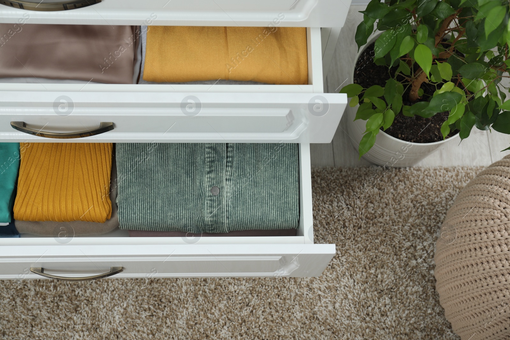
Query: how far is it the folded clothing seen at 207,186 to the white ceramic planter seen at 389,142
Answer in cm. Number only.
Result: 37.1
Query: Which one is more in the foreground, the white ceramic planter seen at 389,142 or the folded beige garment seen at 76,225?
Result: folded beige garment
